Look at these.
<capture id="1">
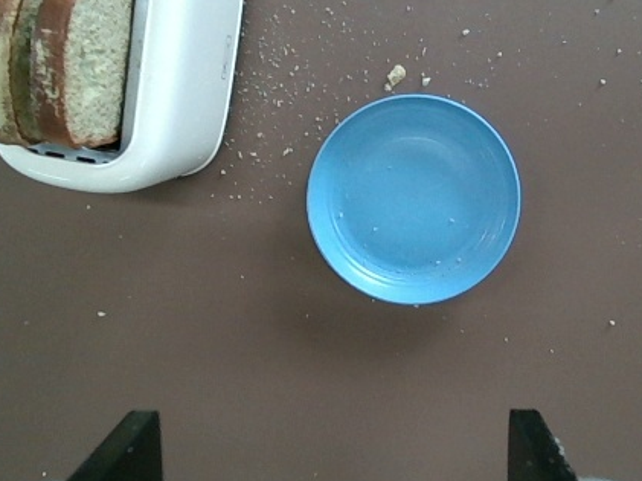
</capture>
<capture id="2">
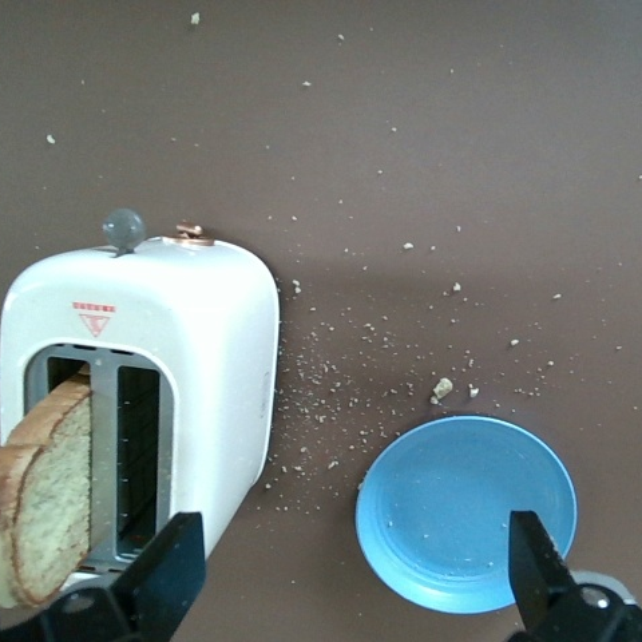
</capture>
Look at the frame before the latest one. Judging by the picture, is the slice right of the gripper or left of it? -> left
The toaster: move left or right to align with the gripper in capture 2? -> right
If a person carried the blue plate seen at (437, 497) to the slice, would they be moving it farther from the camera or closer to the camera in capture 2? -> closer
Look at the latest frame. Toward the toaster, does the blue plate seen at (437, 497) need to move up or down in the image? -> up
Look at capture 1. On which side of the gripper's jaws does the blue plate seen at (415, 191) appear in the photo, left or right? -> right
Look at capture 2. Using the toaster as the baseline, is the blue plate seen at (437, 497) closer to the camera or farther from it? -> farther
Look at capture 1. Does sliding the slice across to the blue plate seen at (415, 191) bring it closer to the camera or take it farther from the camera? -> farther
